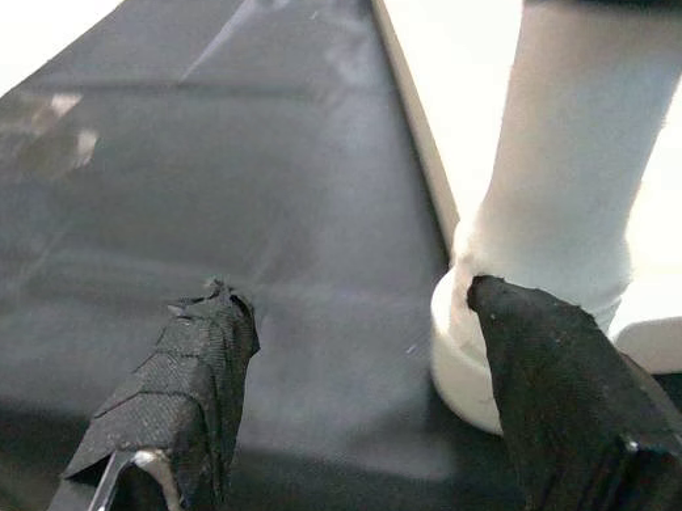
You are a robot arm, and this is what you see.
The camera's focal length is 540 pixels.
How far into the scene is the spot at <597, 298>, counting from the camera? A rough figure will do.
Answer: about 13 cm
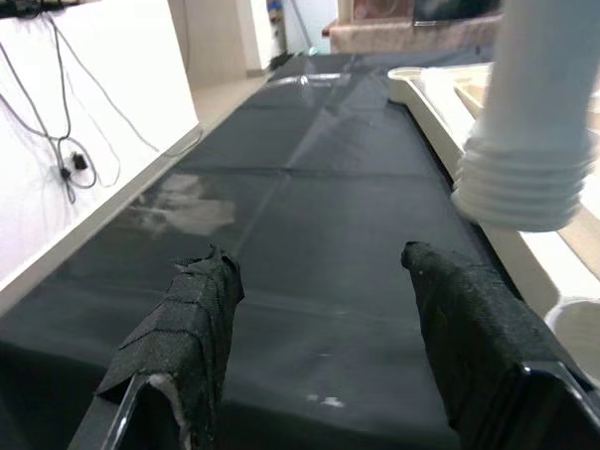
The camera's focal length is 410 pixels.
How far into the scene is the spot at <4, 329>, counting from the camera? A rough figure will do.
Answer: about 26 cm
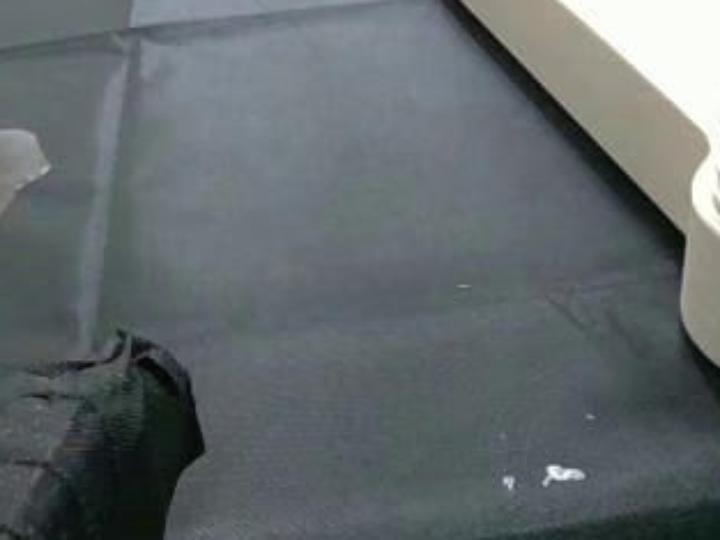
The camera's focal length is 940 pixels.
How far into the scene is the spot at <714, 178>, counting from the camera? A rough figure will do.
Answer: about 18 cm
